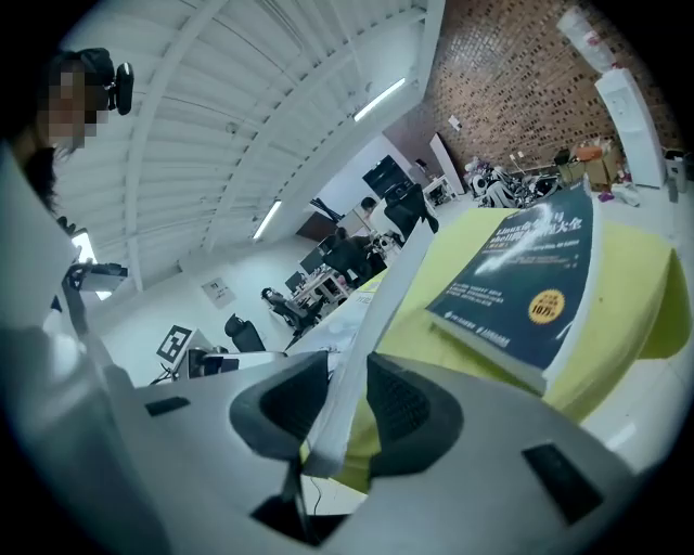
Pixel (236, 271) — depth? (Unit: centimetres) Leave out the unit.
342.5
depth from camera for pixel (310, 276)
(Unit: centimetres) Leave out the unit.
367.7
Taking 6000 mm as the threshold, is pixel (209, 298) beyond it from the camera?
no
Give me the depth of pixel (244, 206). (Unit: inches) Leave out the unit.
121.1
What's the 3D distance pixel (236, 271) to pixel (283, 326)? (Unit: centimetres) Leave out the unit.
169.5
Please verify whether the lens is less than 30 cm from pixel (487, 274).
yes
